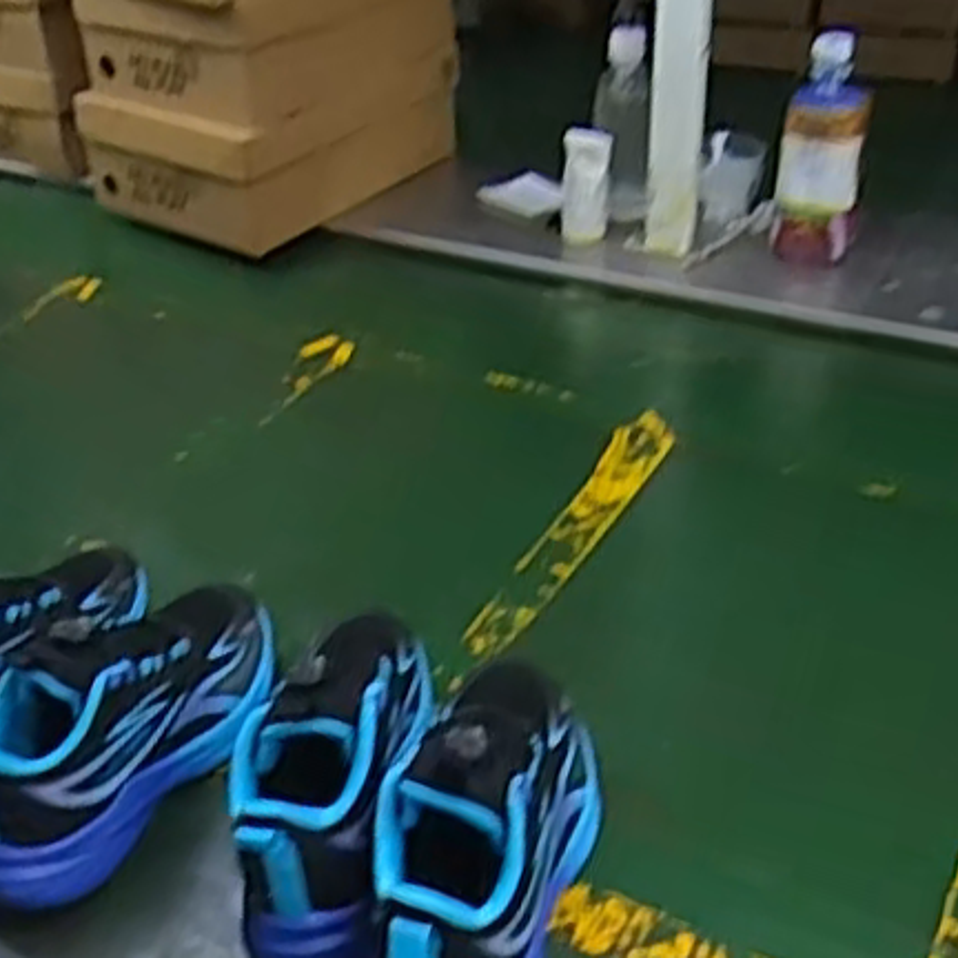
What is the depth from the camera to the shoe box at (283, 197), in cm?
134.9
